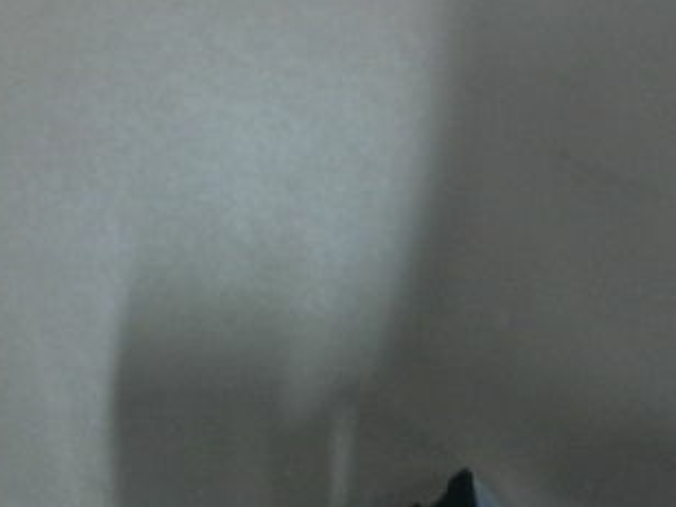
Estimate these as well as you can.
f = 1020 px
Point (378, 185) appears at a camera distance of 14.8 cm.
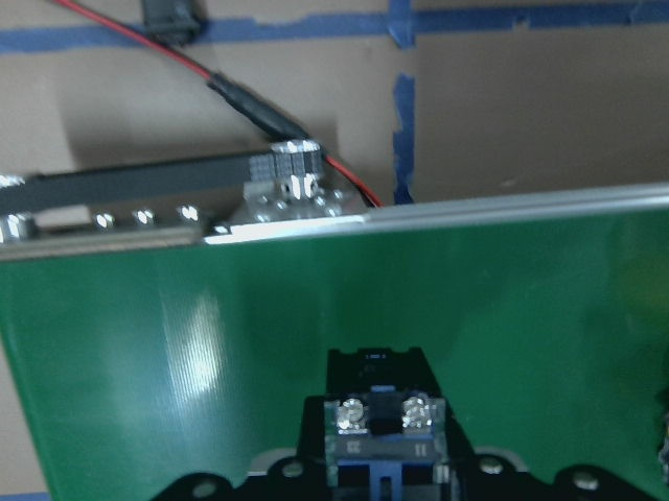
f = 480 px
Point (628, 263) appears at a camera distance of 17.3 cm.
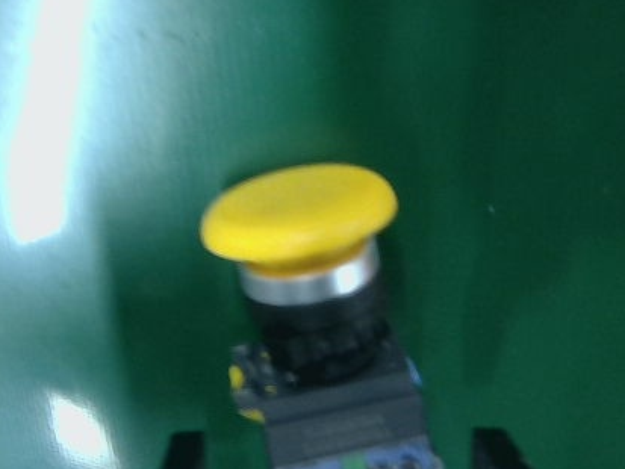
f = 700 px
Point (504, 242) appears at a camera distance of 16.7 cm.
